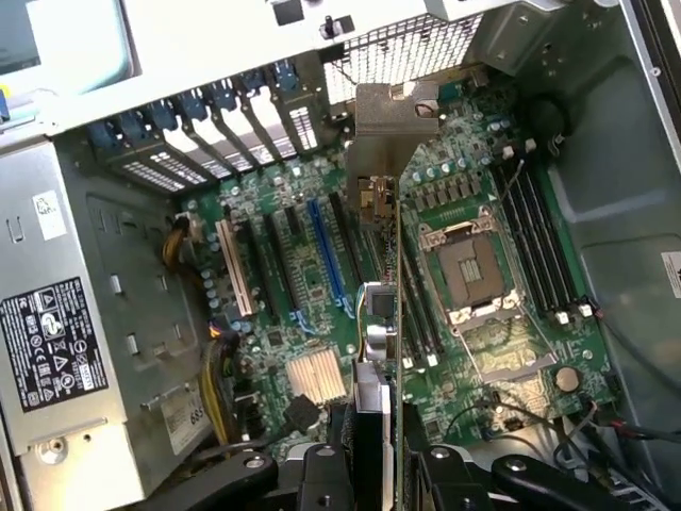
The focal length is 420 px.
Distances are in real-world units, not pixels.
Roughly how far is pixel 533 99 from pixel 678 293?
189 mm

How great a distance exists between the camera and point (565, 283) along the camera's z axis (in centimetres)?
36.1

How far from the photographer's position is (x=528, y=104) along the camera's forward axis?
36.3 cm

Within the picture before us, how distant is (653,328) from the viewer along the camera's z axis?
0.952 ft

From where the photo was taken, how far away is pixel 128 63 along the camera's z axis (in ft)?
1.24

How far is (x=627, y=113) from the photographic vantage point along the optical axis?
0.25m

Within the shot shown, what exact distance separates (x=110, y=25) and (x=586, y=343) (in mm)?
516

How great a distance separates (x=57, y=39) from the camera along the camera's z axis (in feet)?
1.25

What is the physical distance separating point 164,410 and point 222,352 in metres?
0.05

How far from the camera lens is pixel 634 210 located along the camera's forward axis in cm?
27.3

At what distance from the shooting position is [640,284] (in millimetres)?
292

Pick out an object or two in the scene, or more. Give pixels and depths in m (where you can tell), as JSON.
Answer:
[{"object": "motherboard", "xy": [309, 282], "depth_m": 0.375}, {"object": "gpu", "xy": [378, 309]}]

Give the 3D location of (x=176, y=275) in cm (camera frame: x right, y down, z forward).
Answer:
(-13.5, 1.2, 34.6)

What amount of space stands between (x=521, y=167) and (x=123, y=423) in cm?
35.6

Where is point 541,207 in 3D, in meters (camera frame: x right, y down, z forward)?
(0.177, -0.047, 0.366)

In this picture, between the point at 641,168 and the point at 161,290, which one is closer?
the point at 641,168

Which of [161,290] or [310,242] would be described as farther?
[310,242]

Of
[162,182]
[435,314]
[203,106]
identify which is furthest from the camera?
[435,314]
